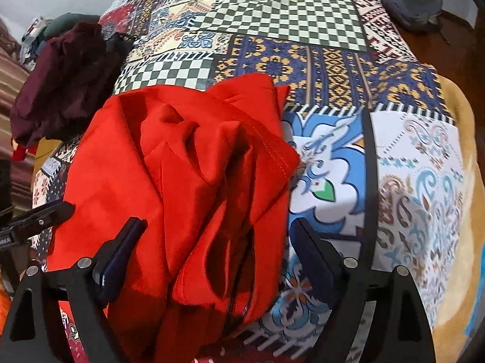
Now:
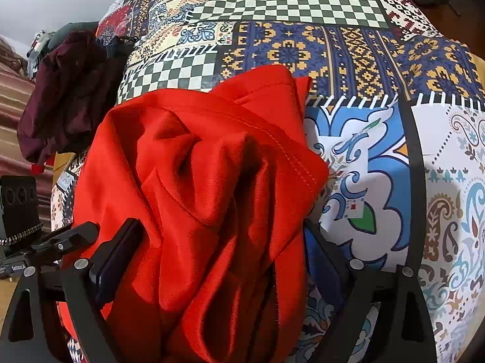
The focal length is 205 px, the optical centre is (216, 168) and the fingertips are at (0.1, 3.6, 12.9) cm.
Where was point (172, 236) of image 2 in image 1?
[174, 199]
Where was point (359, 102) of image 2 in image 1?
[329, 111]
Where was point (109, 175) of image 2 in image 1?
[111, 153]
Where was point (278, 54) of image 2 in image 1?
[265, 66]
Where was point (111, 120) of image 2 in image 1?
[119, 102]
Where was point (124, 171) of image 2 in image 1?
[128, 148]
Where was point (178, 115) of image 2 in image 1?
[175, 108]
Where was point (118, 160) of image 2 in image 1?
[123, 138]
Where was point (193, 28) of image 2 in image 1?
[194, 35]
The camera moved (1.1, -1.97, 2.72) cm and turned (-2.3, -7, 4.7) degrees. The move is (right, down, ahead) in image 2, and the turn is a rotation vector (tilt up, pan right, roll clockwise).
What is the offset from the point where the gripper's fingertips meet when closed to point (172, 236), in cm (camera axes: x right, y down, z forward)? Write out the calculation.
Match in image 1: (174, 199)
Lens distortion: too large to triangulate
Estimated depth ≈ 8.1 cm
Right of the camera ≈ -1.8 cm
Down from the camera ≈ 2.9 cm
From the fingertips = (right, down, depth) - fingertips = (-1.8, 2.9, 8.1) - (0.1, 3.6, 12.9) = (-1.9, -0.7, -4.8) cm
Between the fingers? no
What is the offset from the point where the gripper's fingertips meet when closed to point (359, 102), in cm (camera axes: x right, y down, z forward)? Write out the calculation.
Match in image 1: (329, 111)
Lens distortion: too large to triangulate
Estimated depth ≈ 12.6 cm
Right of the camera ≈ 11.2 cm
Down from the camera ≈ -5.1 cm
From the fingertips = (right, down, depth) - fingertips = (11.2, -5.1, 12.6) - (0.1, 3.6, 12.9) = (11.1, -8.7, -0.3) cm
Between the fingers? no
